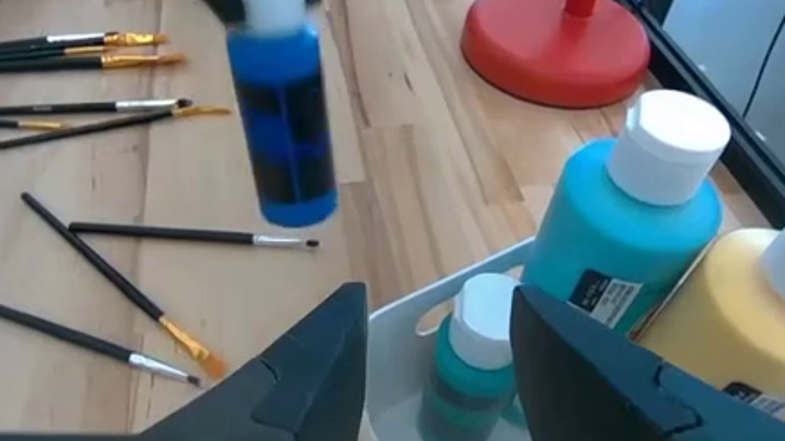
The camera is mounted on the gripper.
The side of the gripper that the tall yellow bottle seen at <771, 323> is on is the right.
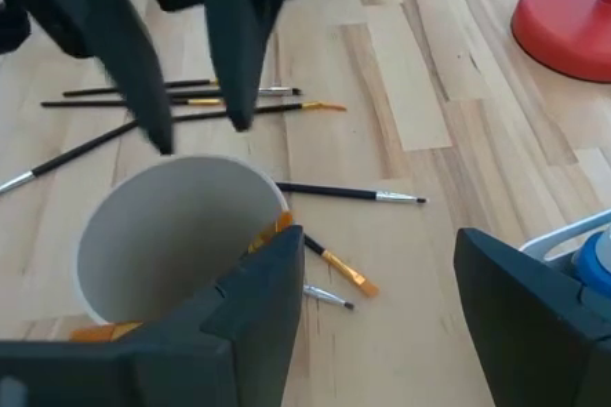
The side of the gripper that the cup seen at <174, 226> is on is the left.
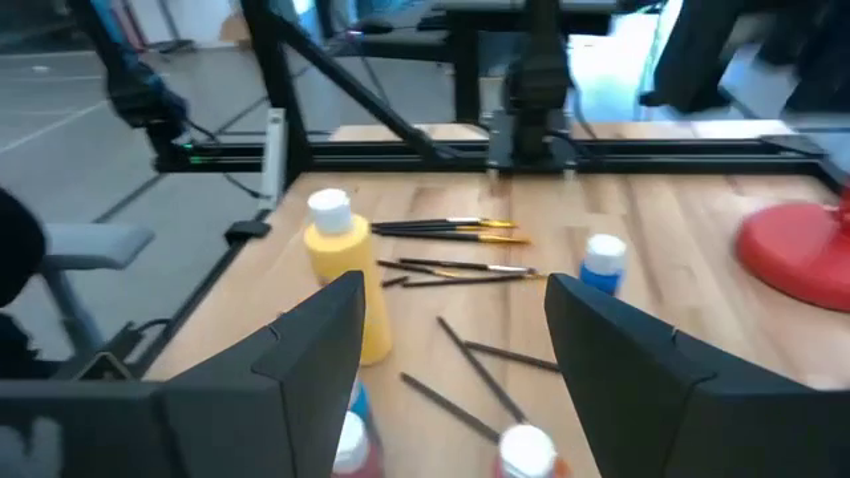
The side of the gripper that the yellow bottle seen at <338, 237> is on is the left.
